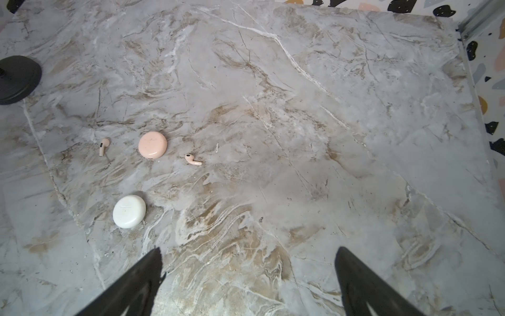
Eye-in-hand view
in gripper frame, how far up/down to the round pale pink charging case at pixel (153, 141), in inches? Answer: down: 1.4 inches
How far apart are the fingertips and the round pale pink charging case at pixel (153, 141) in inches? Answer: 11.7 inches
